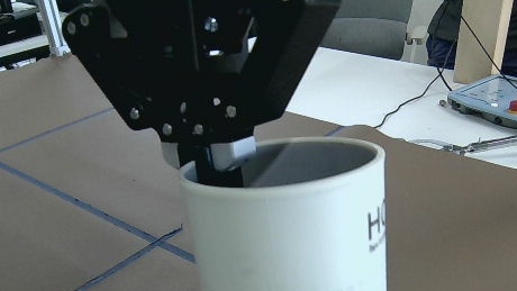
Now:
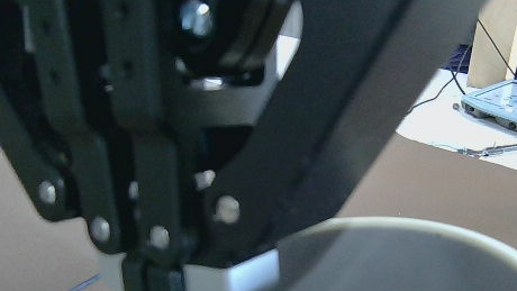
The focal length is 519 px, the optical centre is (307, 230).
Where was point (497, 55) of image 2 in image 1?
[481, 51]
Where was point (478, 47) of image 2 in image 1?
[462, 43]
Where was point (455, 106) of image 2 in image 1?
[442, 102]
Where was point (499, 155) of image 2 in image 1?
[484, 150]
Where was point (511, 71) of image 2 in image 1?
[496, 66]
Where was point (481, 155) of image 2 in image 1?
[467, 151]
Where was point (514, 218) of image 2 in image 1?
[495, 212]
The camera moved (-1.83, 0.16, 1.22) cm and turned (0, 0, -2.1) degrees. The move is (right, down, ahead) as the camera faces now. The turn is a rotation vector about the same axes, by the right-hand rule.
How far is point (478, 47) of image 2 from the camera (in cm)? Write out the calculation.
Same point in image 1: (462, 43)
Lens distortion: small
Without the rotation = (462, 43) rotated by (0, 0, 2.1) degrees = (469, 49)
Shift in x = 469 - 478 = -9 px, too small to triangulate
Estimated depth ≈ 125.3 cm
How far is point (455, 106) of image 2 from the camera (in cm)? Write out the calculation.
Same point in image 1: (442, 102)
Lens distortion: small
Without the rotation = (442, 102) rotated by (0, 0, 2.1) degrees = (447, 107)
Shift in x = 447 - 455 = -8 px, too small to triangulate
Estimated depth ≈ 119.5 cm
